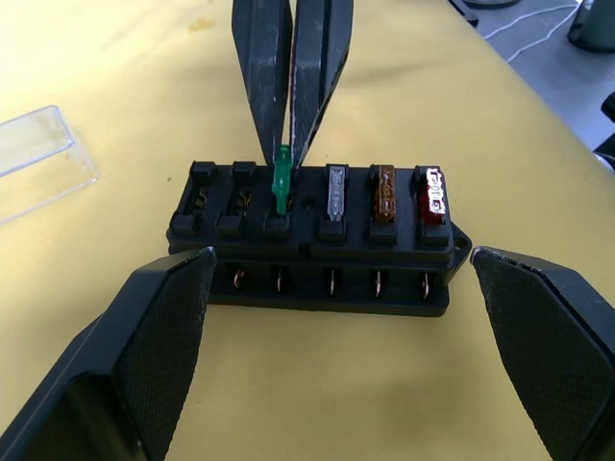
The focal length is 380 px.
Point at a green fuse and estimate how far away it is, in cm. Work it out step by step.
Pixel: (280, 181)
Edge pixels: (278, 213), (284, 144)
Apparent size = sqrt((284 - 278)**2 + (213 - 144)**2) = 69 px
Physical size ~ 2.3 cm
Distance from the camera = focal length * physical size / apparent size = 380 * 2.3 / 69 = 12.7 cm
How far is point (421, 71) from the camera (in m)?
0.22
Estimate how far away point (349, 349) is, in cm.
12.6
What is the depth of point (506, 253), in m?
0.09
